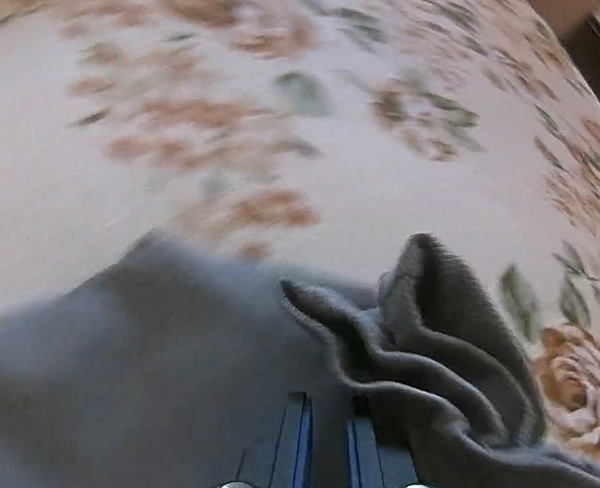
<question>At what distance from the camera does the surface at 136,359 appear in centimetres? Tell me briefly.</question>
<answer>Approximately 14.7 cm.</answer>
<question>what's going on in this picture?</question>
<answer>a gripper is reaching over a crumpled grey cloth that's lying on a pale fabric printed with orange-brown flowers and green leaves.</answer>
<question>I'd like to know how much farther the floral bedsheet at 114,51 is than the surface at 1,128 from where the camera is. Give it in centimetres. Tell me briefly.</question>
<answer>Depth difference is 6.1 cm.</answer>
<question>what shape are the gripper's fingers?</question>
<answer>long, narrow and straight</answer>
